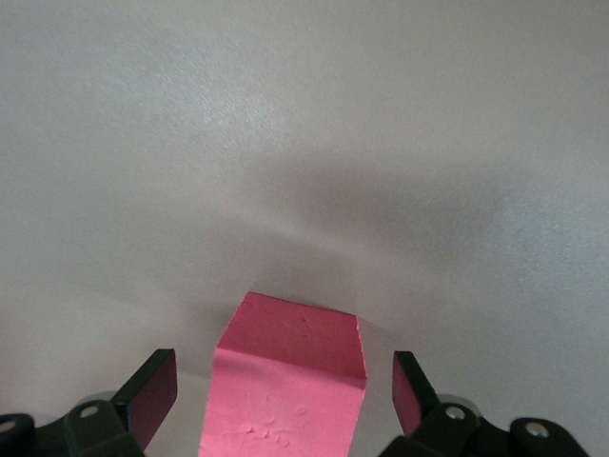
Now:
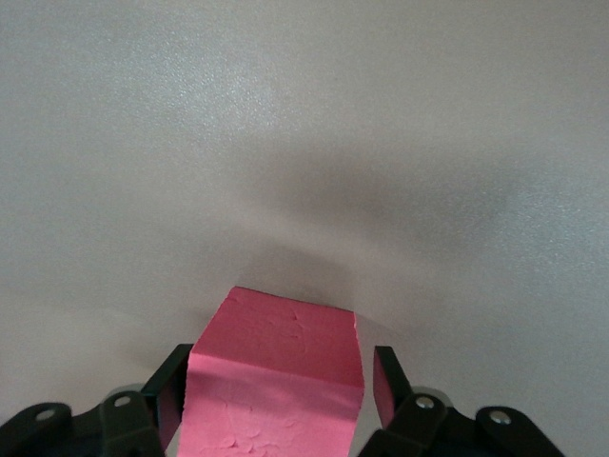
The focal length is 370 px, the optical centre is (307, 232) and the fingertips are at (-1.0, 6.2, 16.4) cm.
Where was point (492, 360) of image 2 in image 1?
[482, 360]
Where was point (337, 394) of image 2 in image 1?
[343, 386]
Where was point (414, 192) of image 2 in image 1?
[411, 209]
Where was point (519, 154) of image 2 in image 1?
[503, 176]
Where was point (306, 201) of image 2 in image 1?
[315, 216]
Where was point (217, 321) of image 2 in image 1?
[236, 321]
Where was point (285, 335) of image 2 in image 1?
[296, 334]
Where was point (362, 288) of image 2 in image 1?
[364, 294]
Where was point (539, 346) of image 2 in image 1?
[524, 347]
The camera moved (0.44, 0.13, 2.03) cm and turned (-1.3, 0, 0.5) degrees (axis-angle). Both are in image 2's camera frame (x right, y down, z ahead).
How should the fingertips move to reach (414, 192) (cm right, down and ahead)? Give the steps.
Same point in image 1: (411, 209)
Lens distortion: small
Without the rotation = (411, 209) rotated by (1.3, 0, -0.5) degrees = (411, 200)
Shift in y = 200 - 192 = 8 px, too small to triangulate
Depth by eye ≈ 16.6 cm
Right of the camera = (x - centre x) × depth / focal length = (414 - 307) × 16.6 / 370 = 4.8 cm
Down from the camera = (y - centre y) × depth / focal length = (192 - 232) × 16.6 / 370 = -1.8 cm
Offset = (right, down, depth) - fingertips = (4.8, -1.8, 16.6) - (-1.0, 6.2, 16.4) = (5.8, -8.0, 0.2) cm
Would the fingertips close on that exact spot? no
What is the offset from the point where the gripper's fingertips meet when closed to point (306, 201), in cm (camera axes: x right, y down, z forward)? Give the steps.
Same point in image 1: (315, 216)
Lens distortion: small
Without the rotation = (315, 216) rotated by (1.3, 0, -0.5) degrees = (315, 208)
Shift in x = 315 - 306 = 9 px, too small to triangulate
Depth by eye ≈ 17.0 cm
Right of the camera = (x - centre x) × depth / focal length = (306 - 307) × 17.0 / 370 = 0.0 cm
Down from the camera = (y - centre y) × depth / focal length = (201 - 232) × 17.0 / 370 = -1.4 cm
Offset = (right, down, depth) - fingertips = (0.0, -1.4, 17.0) - (-1.0, 6.2, 16.4) = (1.0, -7.6, 0.6) cm
Would the fingertips close on that exact spot? no
